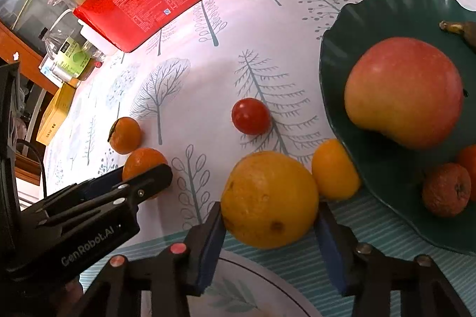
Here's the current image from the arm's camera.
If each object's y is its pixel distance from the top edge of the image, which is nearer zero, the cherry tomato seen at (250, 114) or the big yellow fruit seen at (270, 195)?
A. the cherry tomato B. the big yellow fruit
A. the cherry tomato
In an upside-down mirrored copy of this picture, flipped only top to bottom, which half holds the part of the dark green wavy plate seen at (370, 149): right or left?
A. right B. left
A. right
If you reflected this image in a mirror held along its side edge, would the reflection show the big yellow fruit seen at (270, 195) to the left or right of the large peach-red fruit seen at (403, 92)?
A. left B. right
B. right
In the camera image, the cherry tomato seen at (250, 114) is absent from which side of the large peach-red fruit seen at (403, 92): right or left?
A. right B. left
A. right
